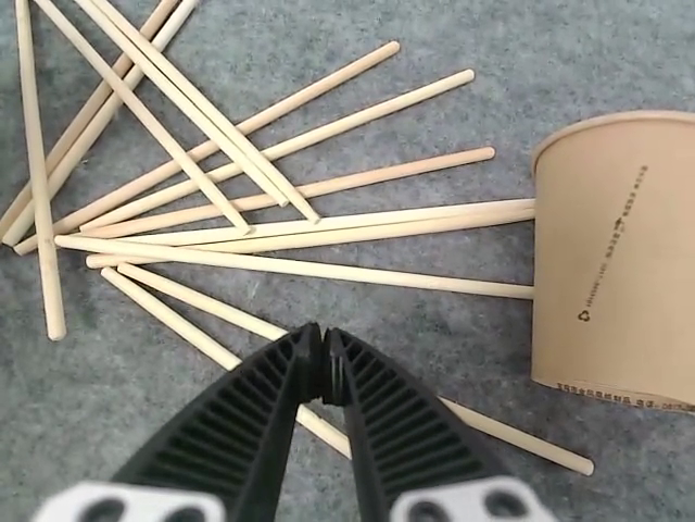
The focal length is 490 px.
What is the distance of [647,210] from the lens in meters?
0.144

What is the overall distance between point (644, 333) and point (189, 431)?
122 millimetres

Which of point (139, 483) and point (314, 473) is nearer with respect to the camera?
point (139, 483)

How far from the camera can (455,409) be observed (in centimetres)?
17.5

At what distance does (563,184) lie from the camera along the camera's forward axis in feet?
0.545

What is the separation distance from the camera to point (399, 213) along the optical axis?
20.3 cm

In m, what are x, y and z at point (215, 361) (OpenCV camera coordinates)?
(-0.047, 0.038, 0.181)

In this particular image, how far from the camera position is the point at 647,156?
0.147 metres

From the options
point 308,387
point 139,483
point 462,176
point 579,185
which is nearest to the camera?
point 139,483

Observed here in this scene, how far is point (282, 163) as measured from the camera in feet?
0.705

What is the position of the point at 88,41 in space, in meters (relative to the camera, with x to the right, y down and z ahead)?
(-0.120, -0.101, 0.234)

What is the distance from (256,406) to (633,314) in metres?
0.108

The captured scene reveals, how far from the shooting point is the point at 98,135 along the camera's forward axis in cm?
21.4

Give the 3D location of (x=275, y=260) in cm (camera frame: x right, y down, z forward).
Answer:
(-2.6, 0.1, 19.2)

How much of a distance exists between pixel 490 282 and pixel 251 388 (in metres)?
0.122

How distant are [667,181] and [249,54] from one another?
182mm

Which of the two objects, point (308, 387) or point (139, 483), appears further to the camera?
point (308, 387)

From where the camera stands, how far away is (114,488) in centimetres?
7.4

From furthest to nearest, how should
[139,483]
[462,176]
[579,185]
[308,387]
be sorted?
[462,176], [579,185], [308,387], [139,483]

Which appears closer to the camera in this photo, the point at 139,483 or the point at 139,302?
the point at 139,483

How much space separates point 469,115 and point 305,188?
0.280ft

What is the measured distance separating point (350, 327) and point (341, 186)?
0.199 feet

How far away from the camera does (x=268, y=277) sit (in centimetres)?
19.4
